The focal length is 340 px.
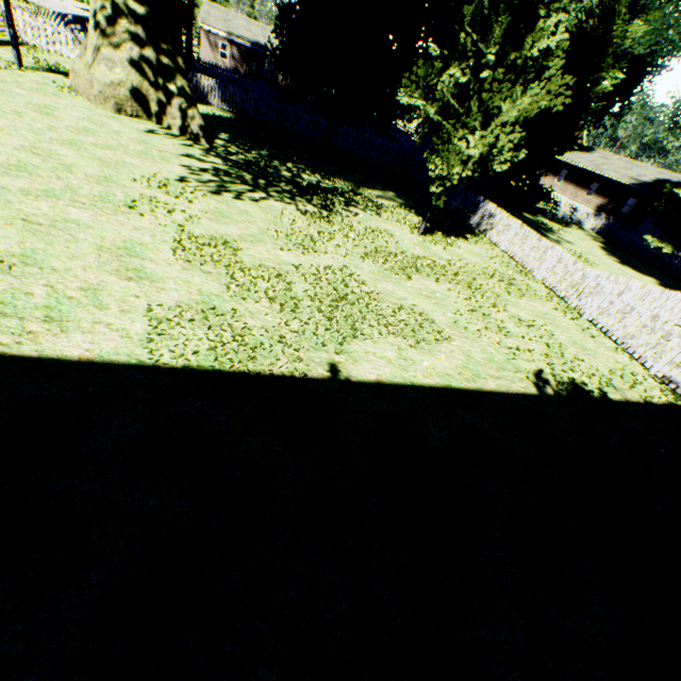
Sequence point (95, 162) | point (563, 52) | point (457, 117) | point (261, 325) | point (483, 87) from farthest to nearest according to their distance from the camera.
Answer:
point (563, 52) → point (457, 117) → point (483, 87) → point (95, 162) → point (261, 325)

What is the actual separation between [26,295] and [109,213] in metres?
3.06

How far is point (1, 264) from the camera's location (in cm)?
484

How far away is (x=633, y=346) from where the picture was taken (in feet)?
31.9

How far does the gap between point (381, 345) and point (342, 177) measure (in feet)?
45.9

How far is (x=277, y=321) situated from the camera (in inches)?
230

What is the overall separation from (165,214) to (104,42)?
9.14 meters

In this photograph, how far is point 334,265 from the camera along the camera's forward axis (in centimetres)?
832

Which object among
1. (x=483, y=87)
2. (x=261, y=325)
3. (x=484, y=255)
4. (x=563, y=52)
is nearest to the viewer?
(x=261, y=325)

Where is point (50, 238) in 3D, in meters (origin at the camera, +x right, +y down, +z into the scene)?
(-4.79, -1.68, 5.63)

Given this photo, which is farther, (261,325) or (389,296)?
(389,296)

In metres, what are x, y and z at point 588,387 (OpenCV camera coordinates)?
(5.52, 1.05, 7.57)

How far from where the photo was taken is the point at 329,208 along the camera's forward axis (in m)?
12.6

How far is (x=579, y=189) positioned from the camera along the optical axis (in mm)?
39188

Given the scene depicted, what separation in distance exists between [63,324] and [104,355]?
778 millimetres

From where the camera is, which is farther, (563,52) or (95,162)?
(563,52)

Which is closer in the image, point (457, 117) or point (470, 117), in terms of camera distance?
point (470, 117)

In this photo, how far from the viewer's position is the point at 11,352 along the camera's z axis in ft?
12.6

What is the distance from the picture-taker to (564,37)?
8414 mm

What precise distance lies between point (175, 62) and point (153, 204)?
8144 mm

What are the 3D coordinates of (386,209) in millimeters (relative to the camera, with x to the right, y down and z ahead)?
(2042, -5798, 15023)

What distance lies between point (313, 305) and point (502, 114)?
25.6ft

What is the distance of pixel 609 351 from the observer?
962 centimetres
